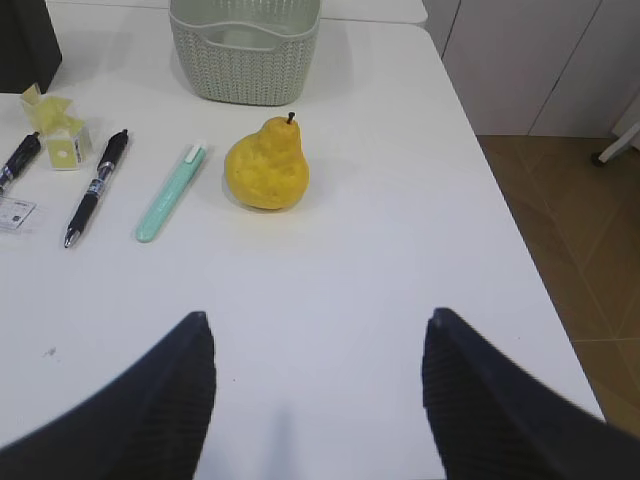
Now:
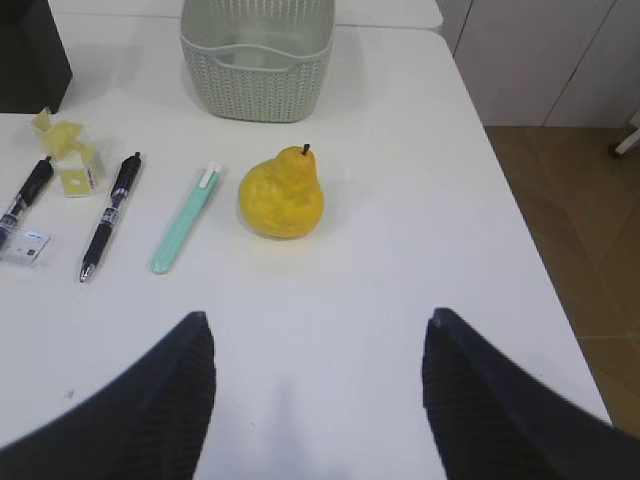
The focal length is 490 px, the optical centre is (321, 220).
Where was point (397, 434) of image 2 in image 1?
[379, 392]
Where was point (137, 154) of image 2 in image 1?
[125, 131]
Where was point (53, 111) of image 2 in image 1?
[42, 90]
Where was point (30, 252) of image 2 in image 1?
[15, 218]
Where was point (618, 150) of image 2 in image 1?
[601, 158]
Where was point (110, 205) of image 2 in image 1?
[97, 177]
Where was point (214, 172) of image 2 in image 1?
[201, 148]
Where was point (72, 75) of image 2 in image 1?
[62, 58]
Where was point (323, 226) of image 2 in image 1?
[308, 201]
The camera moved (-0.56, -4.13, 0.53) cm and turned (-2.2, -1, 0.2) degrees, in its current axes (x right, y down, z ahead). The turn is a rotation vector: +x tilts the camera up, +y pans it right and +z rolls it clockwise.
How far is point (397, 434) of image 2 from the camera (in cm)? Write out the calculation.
Match in image 1: (379, 392)
Lens distortion: small
Without the rotation = (379, 392) rotated by (2.2, 1, -0.2) degrees = (387, 371)
Shift in y = 371 − 434 = -63 px
Pixels from centre = 371 − 220 = 151 px
Depth = (focal length × move down − pixels from centre × move ahead) ÷ shift = (490 × (-4.13) − 151 × 0.53) ÷ (-63) = (-2023.7 − 80.03) ÷ (-63) = -2103.73 ÷ (-63) = 33.4 cm
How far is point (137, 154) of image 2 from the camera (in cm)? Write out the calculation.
Match in image 1: (125, 131)
Lens distortion: small
Without the rotation = (125, 131) rotated by (2.2, 1, -0.2) degrees = (133, 113)
Shift in y = 113 − 154 = -41 px
Pixels from centre = 113 − 220 = -107 px
Depth = (focal length × move down − pixels from centre × move ahead) ÷ shift = (490 × (-4.13) − (-107) × 0.53) ÷ (-41) = (-2023.7 − (-56.71)) ÷ (-41) = -1966.99 ÷ (-41) = 48.0 cm
